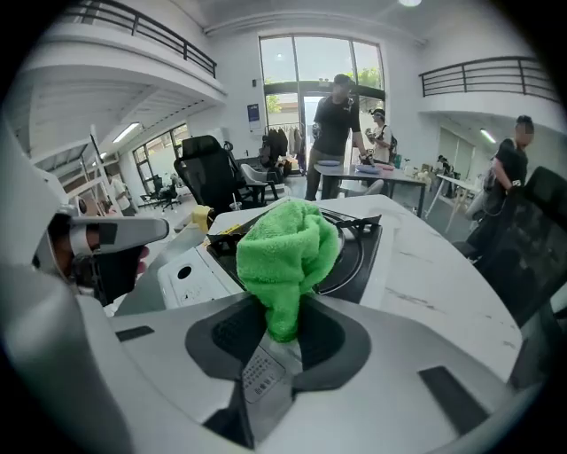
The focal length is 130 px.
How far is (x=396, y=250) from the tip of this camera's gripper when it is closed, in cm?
30.9

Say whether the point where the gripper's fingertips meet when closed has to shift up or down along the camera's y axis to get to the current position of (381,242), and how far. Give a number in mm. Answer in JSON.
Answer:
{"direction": "up", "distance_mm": 26}

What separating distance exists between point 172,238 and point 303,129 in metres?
3.889

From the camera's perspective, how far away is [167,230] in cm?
13.1

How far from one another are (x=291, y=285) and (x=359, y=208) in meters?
0.432

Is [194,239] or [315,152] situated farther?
[194,239]

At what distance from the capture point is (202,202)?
3.315 ft

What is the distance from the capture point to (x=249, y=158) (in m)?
3.316

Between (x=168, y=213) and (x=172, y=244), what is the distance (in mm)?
2199

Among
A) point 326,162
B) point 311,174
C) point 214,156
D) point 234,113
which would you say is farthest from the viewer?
point 234,113

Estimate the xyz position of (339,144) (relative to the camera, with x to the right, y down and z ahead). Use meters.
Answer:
(0.618, -0.857, 1.251)

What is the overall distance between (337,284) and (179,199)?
507.7cm

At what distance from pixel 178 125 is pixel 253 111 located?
2.364 metres

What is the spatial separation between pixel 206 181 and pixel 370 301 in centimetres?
125.5

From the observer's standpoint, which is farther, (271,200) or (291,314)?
(271,200)

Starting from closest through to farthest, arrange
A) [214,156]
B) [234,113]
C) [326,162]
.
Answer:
[214,156], [326,162], [234,113]

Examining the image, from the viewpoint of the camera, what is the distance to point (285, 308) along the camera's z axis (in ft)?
0.269

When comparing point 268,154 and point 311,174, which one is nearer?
point 311,174

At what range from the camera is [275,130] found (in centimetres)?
295.7

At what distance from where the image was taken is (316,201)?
19.29 inches

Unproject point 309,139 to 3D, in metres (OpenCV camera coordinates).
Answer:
(0.727, -2.260, 3.173)

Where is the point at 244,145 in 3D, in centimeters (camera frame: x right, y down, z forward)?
(-98.9, -208.8, 318.0)

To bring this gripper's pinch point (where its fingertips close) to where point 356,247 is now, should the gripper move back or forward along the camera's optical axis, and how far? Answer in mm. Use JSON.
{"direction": "forward", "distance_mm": 65}

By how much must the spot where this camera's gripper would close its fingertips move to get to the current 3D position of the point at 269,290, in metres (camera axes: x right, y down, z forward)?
(-0.001, -0.010, -0.025)

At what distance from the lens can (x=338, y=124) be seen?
1113 mm

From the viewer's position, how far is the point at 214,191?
3.555 feet

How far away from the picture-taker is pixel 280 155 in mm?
3183
